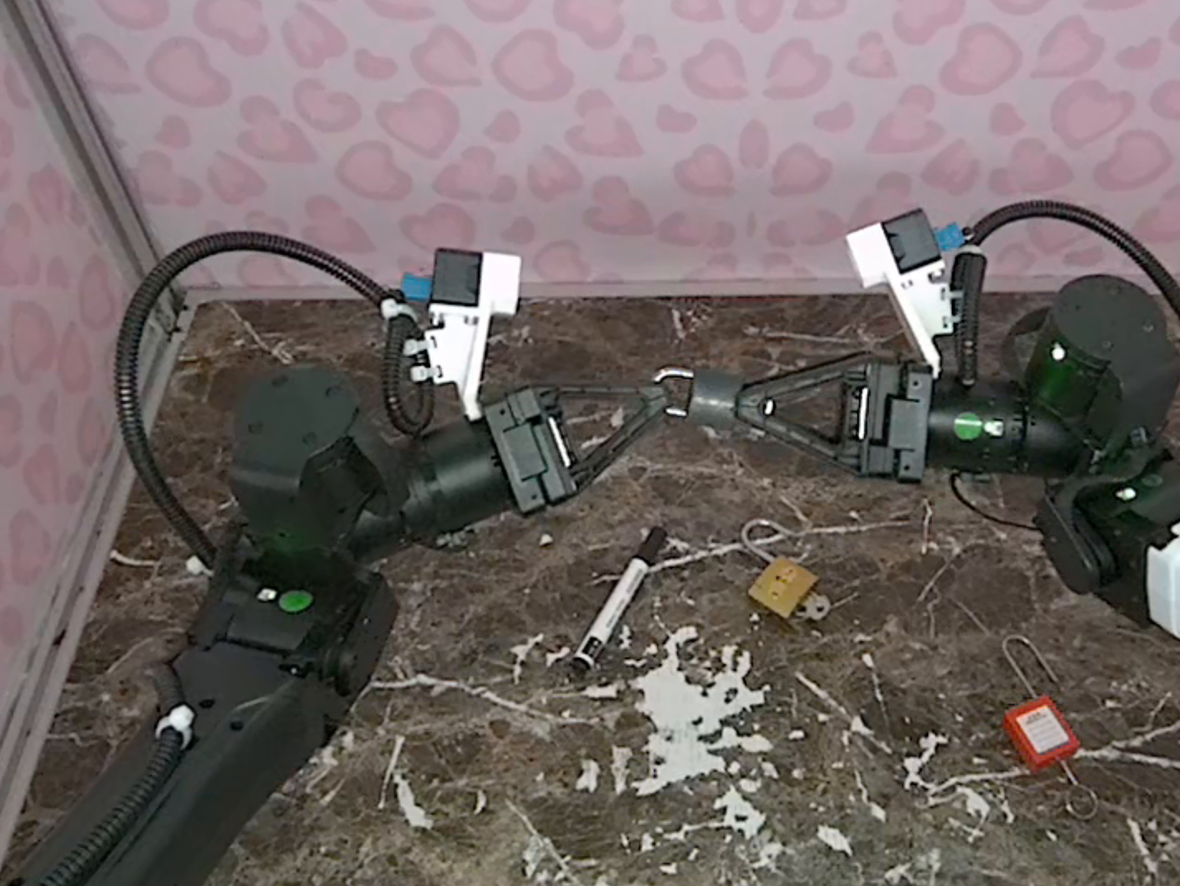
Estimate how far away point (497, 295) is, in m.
0.657
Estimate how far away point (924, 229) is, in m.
0.681
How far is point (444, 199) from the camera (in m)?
1.179
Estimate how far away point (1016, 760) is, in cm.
91.7
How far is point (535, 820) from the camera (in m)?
0.890
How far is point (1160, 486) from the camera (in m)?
0.646
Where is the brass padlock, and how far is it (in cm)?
(785, 585), 100.1 cm
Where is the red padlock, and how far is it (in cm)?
(1040, 731), 91.8 cm
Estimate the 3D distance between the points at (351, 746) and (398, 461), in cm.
38.8
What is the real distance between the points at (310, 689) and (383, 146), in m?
0.685
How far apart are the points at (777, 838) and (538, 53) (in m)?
0.666
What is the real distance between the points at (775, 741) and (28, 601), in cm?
64.2
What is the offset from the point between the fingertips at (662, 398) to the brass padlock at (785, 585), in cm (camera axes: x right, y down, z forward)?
9.2, 15.2, 31.2
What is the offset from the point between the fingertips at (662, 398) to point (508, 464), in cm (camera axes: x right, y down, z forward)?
-7.6, 3.3, -6.7
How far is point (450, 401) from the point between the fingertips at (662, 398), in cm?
11.7
